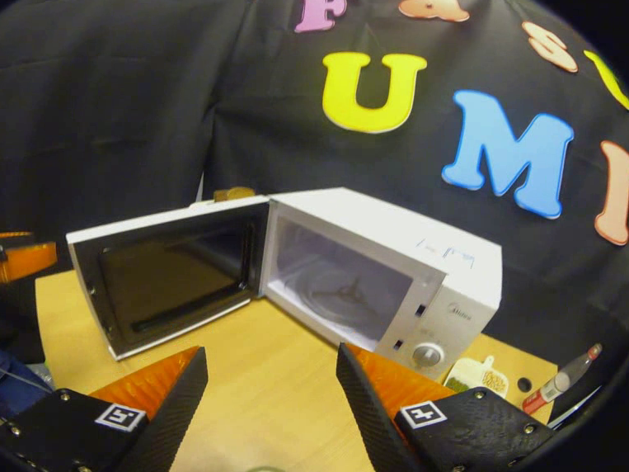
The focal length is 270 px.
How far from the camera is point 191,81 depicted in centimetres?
81.6

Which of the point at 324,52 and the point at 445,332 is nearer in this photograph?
the point at 445,332

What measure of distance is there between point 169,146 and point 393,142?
0.859m

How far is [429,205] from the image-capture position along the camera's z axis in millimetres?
663

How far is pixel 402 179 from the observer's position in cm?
69.0

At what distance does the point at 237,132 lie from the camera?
907 millimetres

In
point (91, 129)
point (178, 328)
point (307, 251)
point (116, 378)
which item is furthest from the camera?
point (91, 129)

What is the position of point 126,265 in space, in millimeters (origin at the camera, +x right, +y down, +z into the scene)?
(-239, 43, 274)

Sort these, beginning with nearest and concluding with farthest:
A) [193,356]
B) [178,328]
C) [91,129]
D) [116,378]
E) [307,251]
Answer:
[193,356], [116,378], [178,328], [307,251], [91,129]

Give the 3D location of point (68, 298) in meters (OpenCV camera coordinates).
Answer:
(-0.515, 0.153, 0.362)

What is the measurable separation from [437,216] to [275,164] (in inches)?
22.42

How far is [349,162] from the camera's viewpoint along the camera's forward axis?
2.511ft

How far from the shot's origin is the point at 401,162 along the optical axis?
2.227ft

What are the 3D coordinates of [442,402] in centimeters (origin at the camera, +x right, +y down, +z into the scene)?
(5.1, 6.7, 7.0)

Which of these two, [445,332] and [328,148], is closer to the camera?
[445,332]

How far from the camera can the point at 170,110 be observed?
868 millimetres

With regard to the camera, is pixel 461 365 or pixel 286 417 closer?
pixel 286 417

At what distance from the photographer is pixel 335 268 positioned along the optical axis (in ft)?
2.063

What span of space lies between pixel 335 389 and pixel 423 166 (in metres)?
0.616

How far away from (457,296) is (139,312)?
16.60 inches

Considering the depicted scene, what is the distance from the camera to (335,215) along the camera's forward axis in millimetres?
434

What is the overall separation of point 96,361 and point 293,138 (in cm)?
87.6

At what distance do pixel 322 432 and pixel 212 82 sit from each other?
1.194 meters
